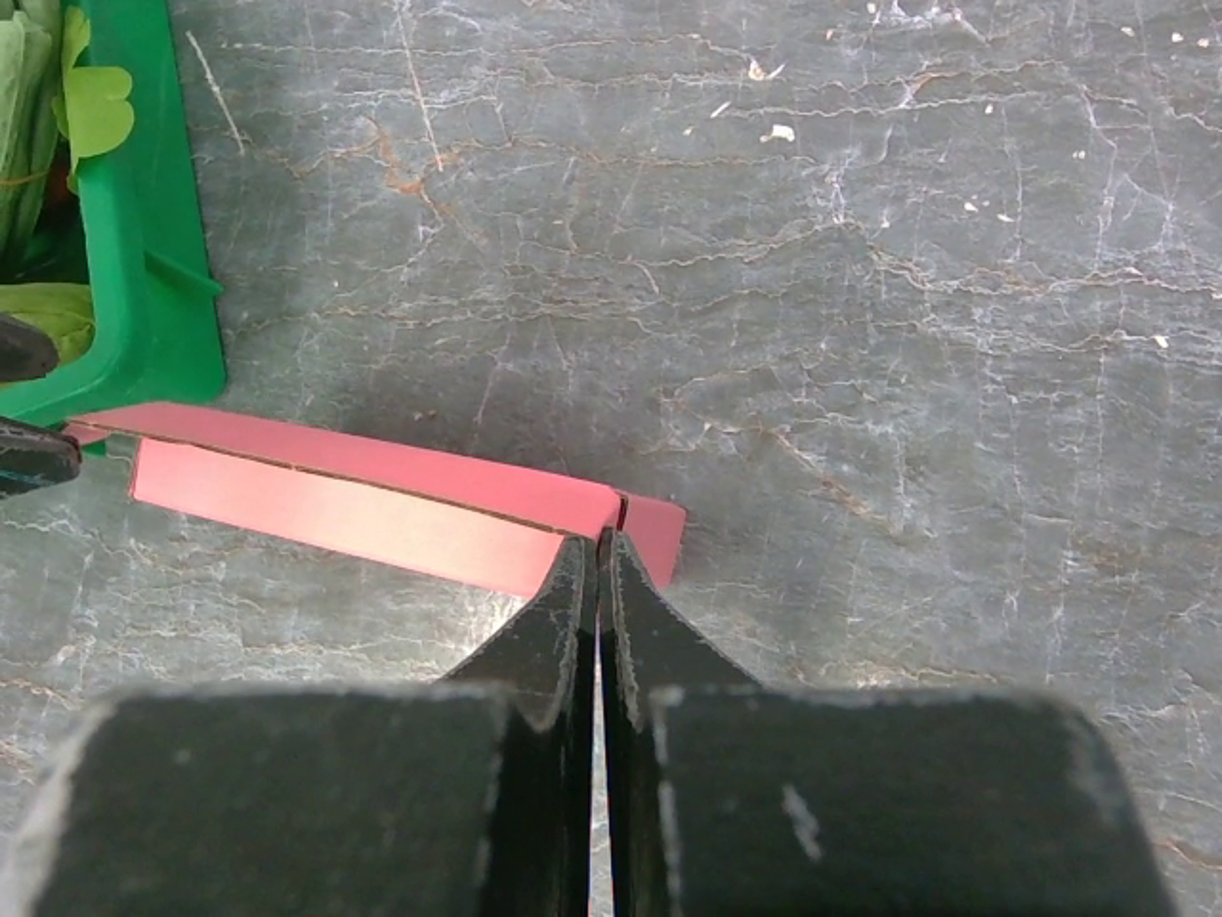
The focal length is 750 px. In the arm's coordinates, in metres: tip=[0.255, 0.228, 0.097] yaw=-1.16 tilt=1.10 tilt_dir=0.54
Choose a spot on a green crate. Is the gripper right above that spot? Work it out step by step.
Green crate: at (155, 352)
Where the gripper would land: (665, 571)
Error right in the picture ≈ -0.156 m
Error up in the picture ≈ 0.071 m
Picture right, in the arm's axes = (cos(yaw), sin(yaw)) = (cos(-1.16), sin(-1.16)) = (0.399, -0.917)
Picture up, in the arm's axes = (-sin(yaw), cos(yaw)) = (0.917, 0.399)
Move = error right × picture right + error up × picture up = -0.156 × (0.399, -0.917) + 0.071 × (0.917, 0.399) = (0.003, 0.171) m
New position = tip + move = (0.255, 0.228) + (0.003, 0.171) = (0.258, 0.399) m
Length of the move = √(0.003² + 0.171²) = 0.171 m
Lined up (within 0.02 m)? 0.171 ≥ 0.02, so no
